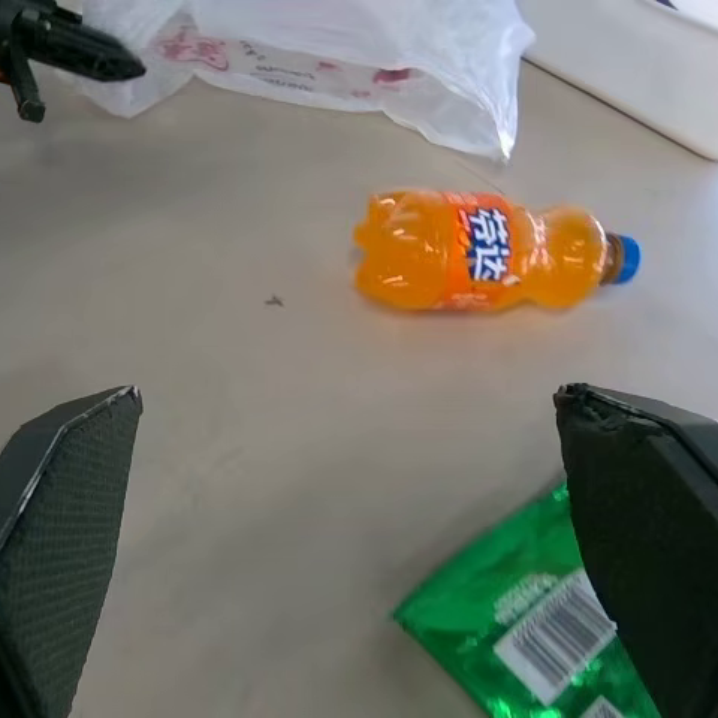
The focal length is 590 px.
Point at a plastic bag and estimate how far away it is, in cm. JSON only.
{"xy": [433, 63], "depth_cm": 40.0}
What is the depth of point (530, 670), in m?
0.185
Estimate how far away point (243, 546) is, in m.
0.209
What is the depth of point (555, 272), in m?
0.302
